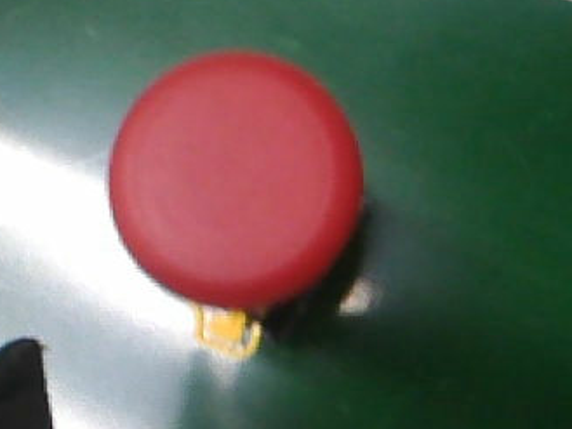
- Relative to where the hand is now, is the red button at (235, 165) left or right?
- left
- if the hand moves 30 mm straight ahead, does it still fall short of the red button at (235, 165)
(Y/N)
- N
